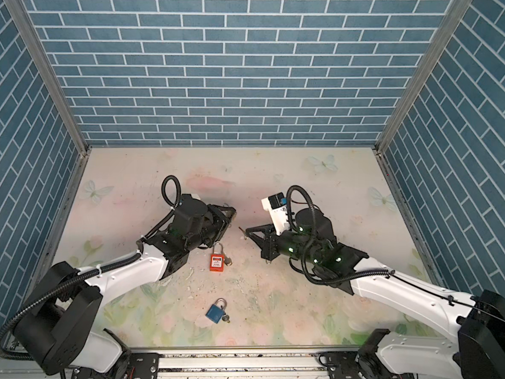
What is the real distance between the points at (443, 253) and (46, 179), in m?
1.26
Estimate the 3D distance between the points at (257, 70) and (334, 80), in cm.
26.5
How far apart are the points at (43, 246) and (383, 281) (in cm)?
97.4
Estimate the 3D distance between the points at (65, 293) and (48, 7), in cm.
78.6
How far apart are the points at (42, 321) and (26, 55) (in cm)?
80.4
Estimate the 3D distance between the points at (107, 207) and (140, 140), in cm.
31.9
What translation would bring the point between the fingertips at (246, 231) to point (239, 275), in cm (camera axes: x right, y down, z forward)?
-1.2, 14.7, 10.8
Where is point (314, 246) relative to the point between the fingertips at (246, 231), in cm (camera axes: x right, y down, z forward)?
12.1, -0.1, -17.3
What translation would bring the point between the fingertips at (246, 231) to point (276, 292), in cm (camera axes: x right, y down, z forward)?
9.0, 18.6, 7.9
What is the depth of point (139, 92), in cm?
108.3
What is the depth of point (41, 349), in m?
0.42
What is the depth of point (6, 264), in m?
0.82
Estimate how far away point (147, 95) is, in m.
1.09
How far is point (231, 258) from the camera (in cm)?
94.1
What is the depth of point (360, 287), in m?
0.57
